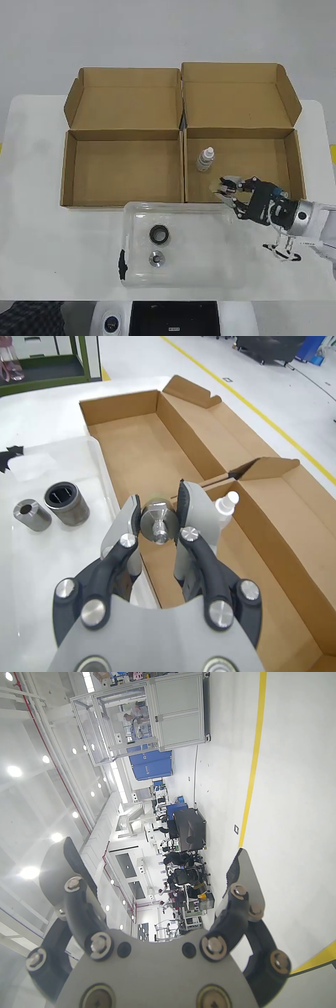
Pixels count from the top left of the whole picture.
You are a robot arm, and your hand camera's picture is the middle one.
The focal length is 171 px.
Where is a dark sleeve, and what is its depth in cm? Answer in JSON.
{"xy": [66, 505], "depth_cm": 25.5}
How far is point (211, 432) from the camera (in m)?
0.43
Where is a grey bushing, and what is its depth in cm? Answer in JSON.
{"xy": [32, 514], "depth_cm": 26.2}
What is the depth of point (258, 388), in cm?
230.1
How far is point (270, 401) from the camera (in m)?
2.11
